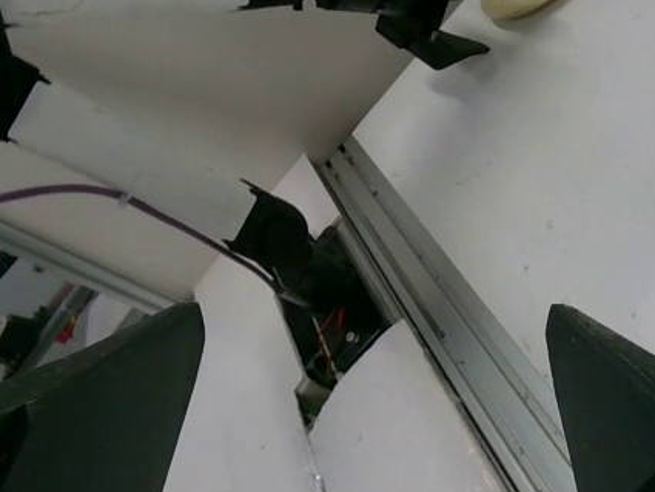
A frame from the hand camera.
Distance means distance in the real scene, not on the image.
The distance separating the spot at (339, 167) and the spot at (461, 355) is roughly 39.5 centimetres.
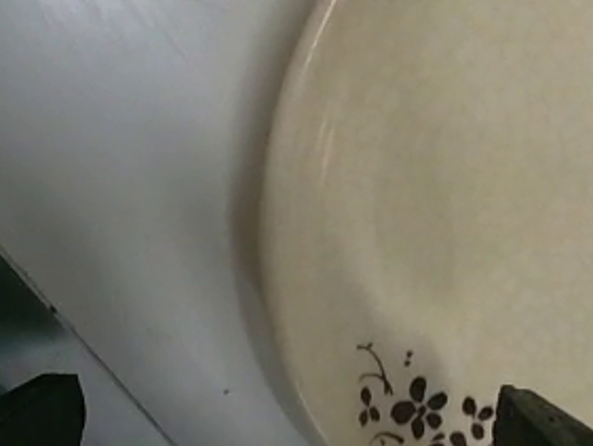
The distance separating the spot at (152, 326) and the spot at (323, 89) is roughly 5.2 centimetres.
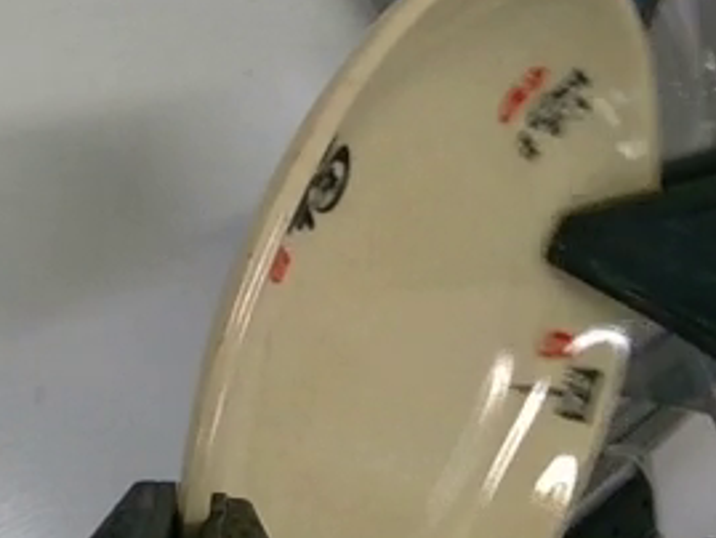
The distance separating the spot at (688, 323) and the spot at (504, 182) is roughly 5.4 centimetres.
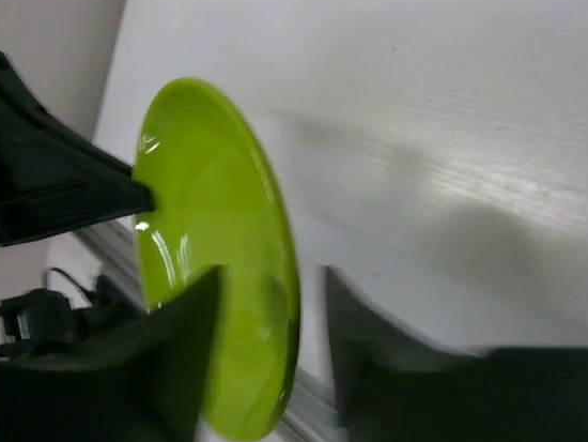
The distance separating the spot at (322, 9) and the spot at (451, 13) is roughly 12.8 centimetres.
